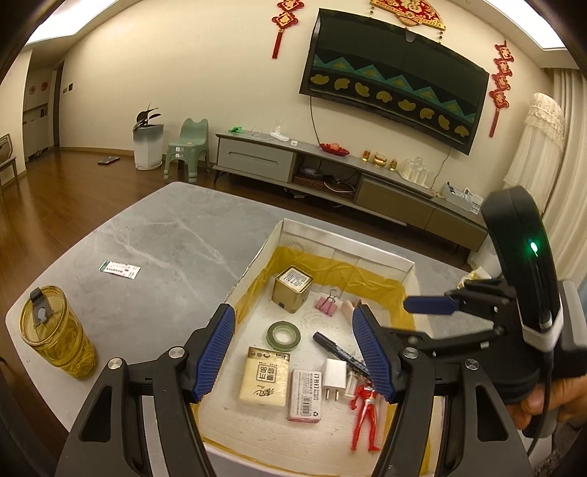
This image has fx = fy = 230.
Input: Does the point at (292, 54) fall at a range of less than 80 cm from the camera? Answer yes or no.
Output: No.
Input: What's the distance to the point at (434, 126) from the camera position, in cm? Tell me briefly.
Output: The point at (434, 126) is at a depth of 126.4 cm.
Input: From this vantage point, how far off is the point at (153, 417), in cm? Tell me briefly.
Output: The camera sees the point at (153, 417) at a depth of 16.8 cm.
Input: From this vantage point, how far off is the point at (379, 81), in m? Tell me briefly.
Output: In camera coordinates, the point at (379, 81) has a depth of 1.198 m.
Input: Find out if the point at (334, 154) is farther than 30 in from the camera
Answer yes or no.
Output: Yes.
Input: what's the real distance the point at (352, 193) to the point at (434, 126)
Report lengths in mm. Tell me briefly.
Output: A string stretched from the point at (352, 193) to the point at (434, 126) would measure 869 mm.
